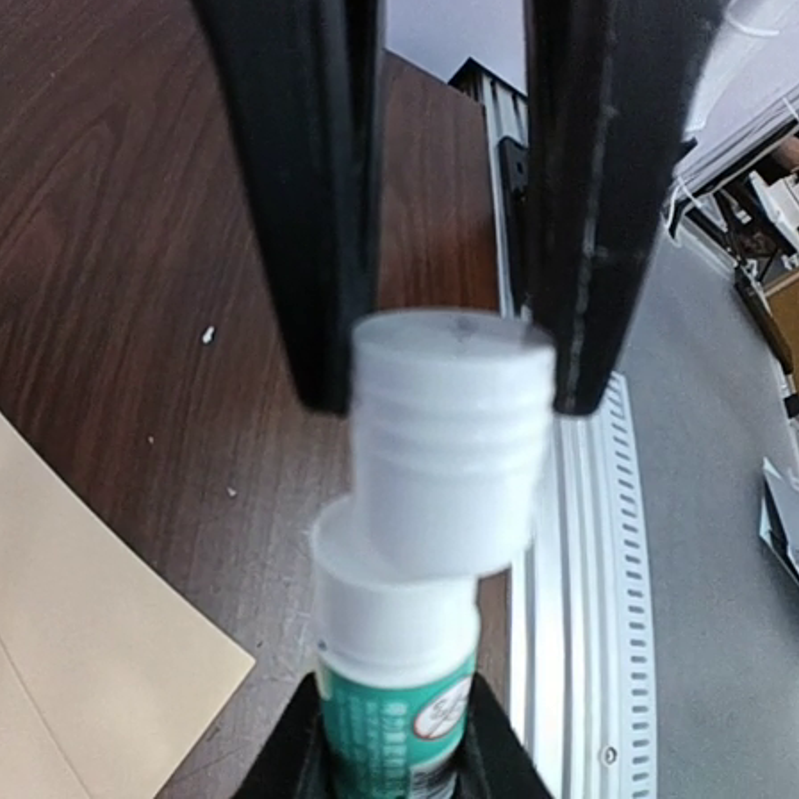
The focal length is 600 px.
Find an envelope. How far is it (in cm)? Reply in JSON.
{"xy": [24, 639], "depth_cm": 17.6}
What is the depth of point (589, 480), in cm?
37.7
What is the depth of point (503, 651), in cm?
28.7
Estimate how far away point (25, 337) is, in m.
0.224
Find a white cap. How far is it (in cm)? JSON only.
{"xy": [452, 414], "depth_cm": 4.7}
